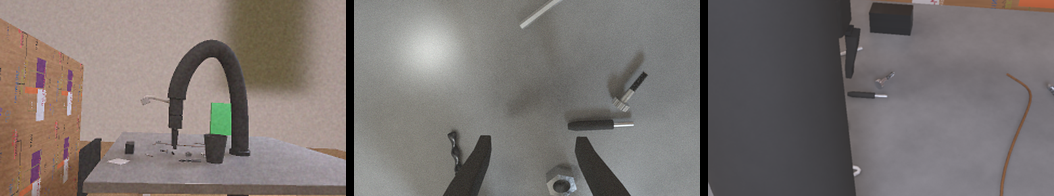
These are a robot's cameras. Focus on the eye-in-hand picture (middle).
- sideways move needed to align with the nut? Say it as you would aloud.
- Three centimetres right
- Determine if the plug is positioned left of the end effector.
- No
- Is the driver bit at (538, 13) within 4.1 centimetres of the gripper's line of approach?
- No
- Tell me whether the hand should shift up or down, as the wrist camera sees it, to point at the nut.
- Down
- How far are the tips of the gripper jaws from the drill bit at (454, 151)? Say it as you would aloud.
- Eight centimetres
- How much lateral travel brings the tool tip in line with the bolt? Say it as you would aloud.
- Eight centimetres right
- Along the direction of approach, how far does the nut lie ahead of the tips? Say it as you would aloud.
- Three centimetres
